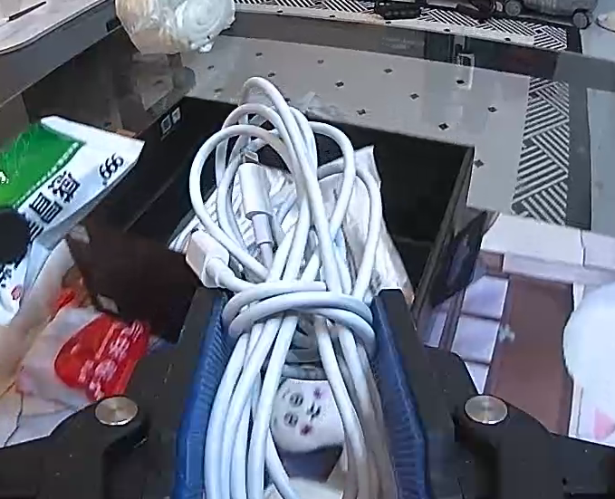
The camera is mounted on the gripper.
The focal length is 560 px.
If I'm looking through this camera, how far away is pixel column 279, row 292? I need it in mm.

113 mm.

Pixel column 545, row 311 is how far from the camera? I need it in mm.

283 mm.

Pixel column 362, row 430 — depth? I need it in mm.

107 mm.

What's the z-distance of pixel column 252, row 437 from the camera? I need it in mm.

102 mm.

camera to pixel column 104, row 105 distance pls
I need it in mm.

487 mm.

how far away is pixel column 34, row 15 from the camera in this shot
I need it in mm.

980 mm.

